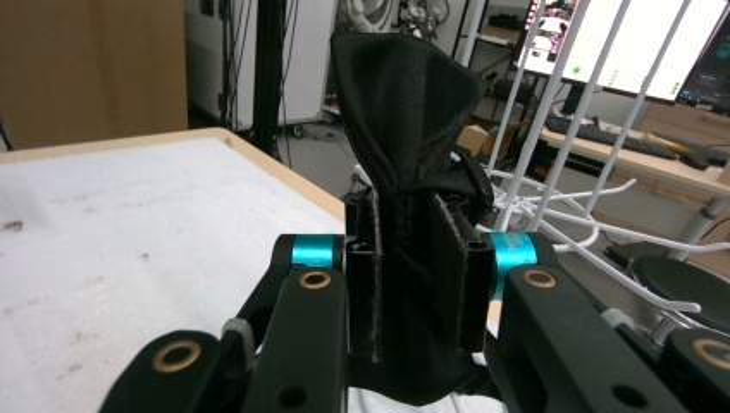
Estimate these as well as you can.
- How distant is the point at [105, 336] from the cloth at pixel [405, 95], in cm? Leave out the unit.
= 35.8
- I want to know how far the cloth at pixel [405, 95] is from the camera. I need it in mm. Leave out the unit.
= 98
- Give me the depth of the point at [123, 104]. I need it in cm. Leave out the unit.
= 179.2
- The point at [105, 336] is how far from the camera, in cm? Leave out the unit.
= 32.5
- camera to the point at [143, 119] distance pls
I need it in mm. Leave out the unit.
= 1884
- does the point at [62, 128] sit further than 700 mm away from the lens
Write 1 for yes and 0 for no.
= 1
